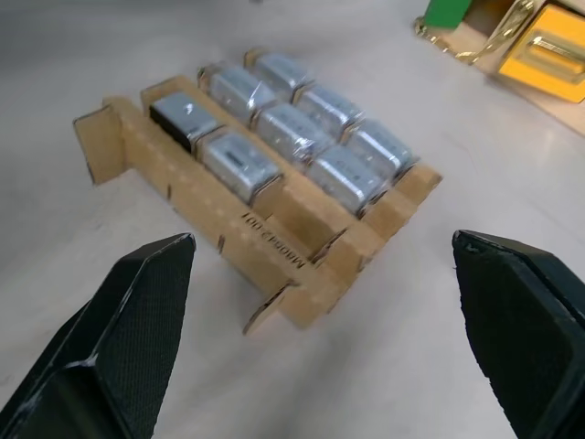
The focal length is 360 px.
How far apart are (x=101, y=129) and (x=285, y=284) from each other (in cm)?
14.1

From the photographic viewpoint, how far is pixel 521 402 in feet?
0.22

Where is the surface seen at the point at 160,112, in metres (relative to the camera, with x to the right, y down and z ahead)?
(-0.076, -0.065, 0.216)

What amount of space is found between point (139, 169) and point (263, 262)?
10.7cm

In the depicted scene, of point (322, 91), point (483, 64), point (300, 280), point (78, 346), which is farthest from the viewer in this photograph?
point (483, 64)

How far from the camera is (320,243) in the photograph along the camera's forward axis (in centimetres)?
22.9

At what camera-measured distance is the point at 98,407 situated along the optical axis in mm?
58

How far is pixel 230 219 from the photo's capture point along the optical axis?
20.2 centimetres

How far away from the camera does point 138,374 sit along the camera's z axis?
0.07 metres

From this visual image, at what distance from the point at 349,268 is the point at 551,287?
14.2 centimetres

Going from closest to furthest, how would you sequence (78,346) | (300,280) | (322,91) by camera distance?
(78,346) < (300,280) < (322,91)

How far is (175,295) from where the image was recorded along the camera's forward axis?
86mm

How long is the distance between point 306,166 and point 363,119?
0.07 metres

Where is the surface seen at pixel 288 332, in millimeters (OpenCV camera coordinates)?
(0, 66, 212)

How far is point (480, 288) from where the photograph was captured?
0.08 metres

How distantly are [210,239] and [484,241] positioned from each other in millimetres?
173

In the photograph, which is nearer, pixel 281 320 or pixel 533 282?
pixel 533 282

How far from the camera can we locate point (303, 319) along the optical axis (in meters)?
0.20

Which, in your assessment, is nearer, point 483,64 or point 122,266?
point 122,266

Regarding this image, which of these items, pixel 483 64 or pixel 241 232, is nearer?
pixel 241 232

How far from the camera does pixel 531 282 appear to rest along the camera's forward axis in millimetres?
68

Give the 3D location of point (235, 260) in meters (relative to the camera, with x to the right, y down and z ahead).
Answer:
(-0.032, 0.025, 0.222)

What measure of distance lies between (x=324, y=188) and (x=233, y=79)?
0.10 m
